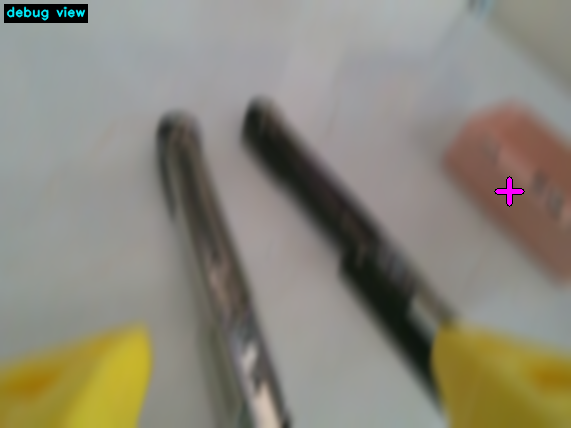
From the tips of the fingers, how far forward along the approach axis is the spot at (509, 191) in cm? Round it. About 21cm.
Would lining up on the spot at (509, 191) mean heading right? yes
